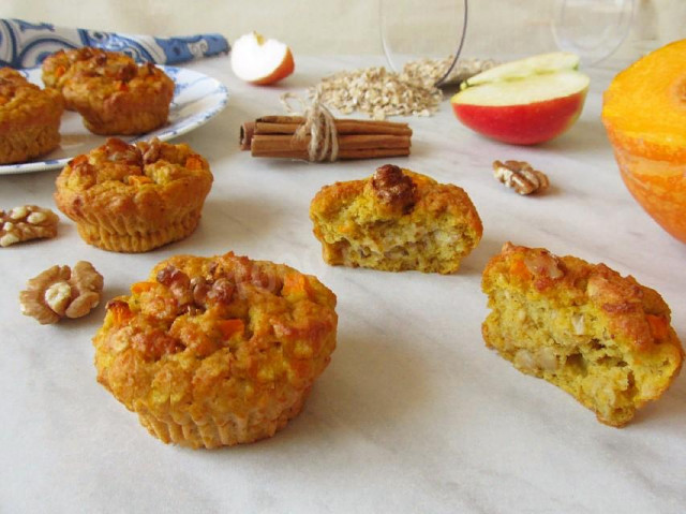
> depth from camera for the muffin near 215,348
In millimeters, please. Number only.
303
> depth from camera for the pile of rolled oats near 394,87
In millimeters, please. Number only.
535
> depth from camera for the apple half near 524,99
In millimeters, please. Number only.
457
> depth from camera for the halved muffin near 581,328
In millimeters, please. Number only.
316
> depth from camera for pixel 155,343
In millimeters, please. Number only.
301
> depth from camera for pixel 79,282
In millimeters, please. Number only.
357
